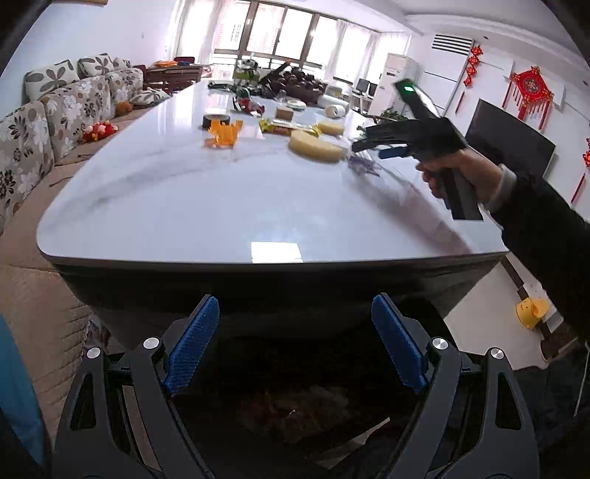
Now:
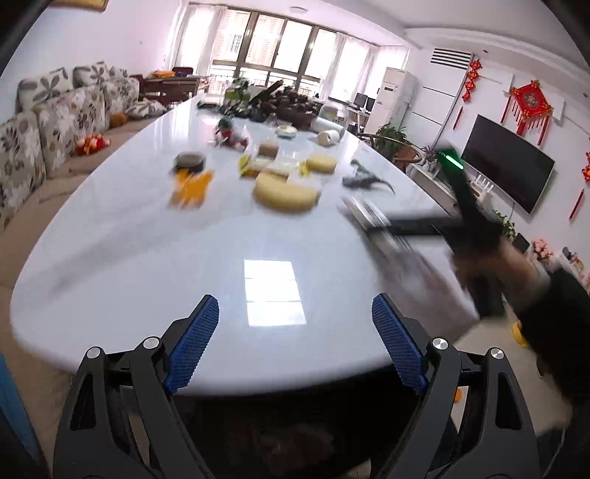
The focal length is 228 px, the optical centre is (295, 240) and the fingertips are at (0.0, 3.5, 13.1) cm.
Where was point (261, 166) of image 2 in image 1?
[280, 125]
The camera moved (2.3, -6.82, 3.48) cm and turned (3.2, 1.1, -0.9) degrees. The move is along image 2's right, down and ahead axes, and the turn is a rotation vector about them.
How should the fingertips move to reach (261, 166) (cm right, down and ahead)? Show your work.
Match in image 1: (280, 125)
Lens distortion: too large to triangulate
Estimated depth ~ 34.3 cm
Right of the camera ~ -5.3 cm
Down from the camera ~ -11.7 cm
Offset = (right, down, depth) - fingertips = (-5.3, -11.7, 34.3) - (0.0, 3.5, 13.1) = (-5.3, -15.2, 21.2) cm
Between the fingers? no
